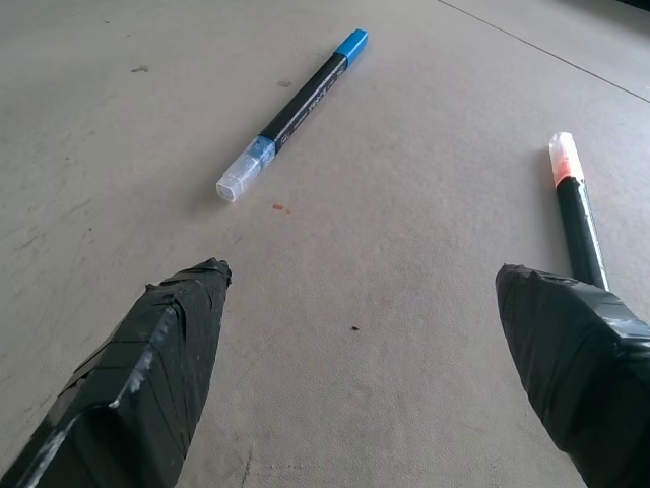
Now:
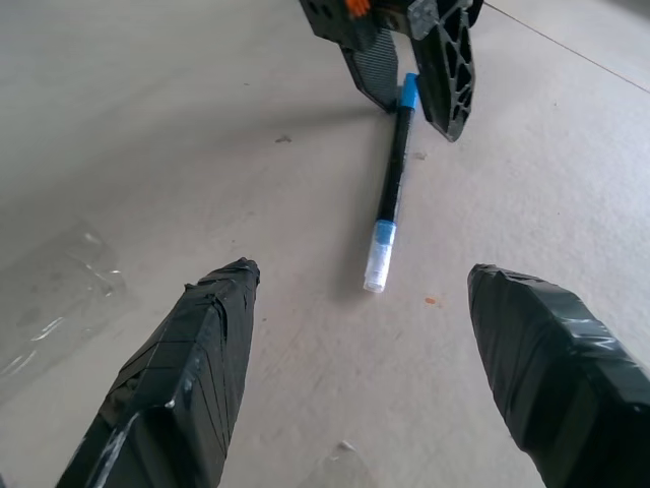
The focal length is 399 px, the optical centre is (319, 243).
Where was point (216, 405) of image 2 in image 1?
on the gripper
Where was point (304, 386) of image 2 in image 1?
[124, 291]
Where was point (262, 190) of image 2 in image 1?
[110, 112]
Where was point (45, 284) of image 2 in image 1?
out of view
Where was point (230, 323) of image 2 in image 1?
on the gripper
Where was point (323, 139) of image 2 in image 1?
[184, 68]
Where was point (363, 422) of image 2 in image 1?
hidden
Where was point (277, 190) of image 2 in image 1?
[127, 112]
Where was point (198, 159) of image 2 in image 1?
[41, 84]
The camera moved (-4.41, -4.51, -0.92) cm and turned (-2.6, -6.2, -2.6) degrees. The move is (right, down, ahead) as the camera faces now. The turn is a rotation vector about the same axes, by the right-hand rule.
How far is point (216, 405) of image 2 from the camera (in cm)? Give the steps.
Match in image 1: it moves with the camera, so can't triangulate
Estimated depth ≈ 7.0 cm
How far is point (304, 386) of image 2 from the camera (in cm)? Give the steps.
Match in image 1: (124, 291)
Lens distortion: small
Corrected for the turn = (124, 291) rotated by (2.6, 6.2, 2.6) degrees = (174, 263)
Parallax in x = 174 - 304 = -130 px
Pixels from centre = 174 - 319 = -145 px
Depth = (focal length · move right - pixels from centre · move ahead) / parallax = (399 · (-4.41) - (-145) · (-0.92)) / (-130) = (-1759.59 - 133.4) / (-130) = -1892.99 / (-130) = 14.6 cm
